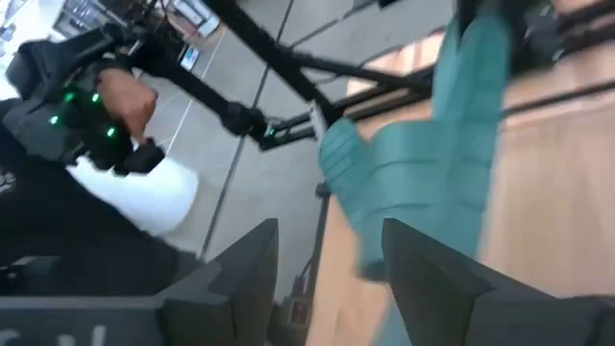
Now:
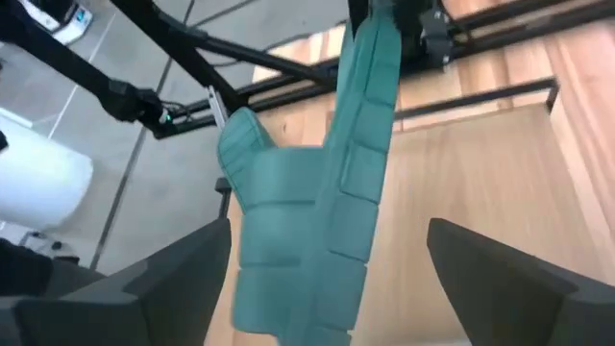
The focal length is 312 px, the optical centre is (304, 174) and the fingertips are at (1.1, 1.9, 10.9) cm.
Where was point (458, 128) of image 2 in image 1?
[576, 120]
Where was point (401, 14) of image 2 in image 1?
[508, 13]
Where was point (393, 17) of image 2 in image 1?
[501, 15]
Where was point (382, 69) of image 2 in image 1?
[491, 63]
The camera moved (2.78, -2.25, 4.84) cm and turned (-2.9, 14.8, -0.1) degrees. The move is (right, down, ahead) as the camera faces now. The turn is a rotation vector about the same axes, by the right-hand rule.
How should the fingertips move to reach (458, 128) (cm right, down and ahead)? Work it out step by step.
Same point in image 1: (576, 120)
Lens distortion: small
Without the rotation = (576, 120) rotated by (2.9, -14.8, 0.1) degrees = (460, 114)
Parallax in y = 114 - 128 = -14 px
Pixels from centre = 114 - 174 = -60 px
Depth = (focal length * move down - pixels from centre * move ahead) / parallax = (312 * (-2.25) - (-60) * 4.84) / (-14) = (-702 - (-290.4)) / (-14) = -411.6 / (-14) = 29.4 cm
Right of the camera: about 14.7 cm
Down from the camera: about -4.4 cm
From the fingertips = (right, down, depth) - fingertips = (14.7, -4.4, 29.4) - (1.1, 1.9, 10.9) = (13.6, -6.3, 18.5) cm
If I closed now, would that point be between the fingertips? no
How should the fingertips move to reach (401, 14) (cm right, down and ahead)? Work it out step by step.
Same point in image 1: (508, 13)
Lens distortion: small, but there's too little parallax to triangulate reliably
Depth: about 17.0 cm
Right of the camera = (x - centre x) * depth / focal length = (401 - 304) * 17.0 / 312 = 5.3 cm
Down from the camera = (y - centre y) * depth / focal length = (14 - 174) * 17.0 / 312 = -8.7 cm
From the fingertips = (right, down, depth) - fingertips = (5.3, -8.7, 17.0) - (1.1, 1.9, 10.9) = (4.2, -10.6, 6.1) cm
If I closed now, would that point be between the fingertips? no
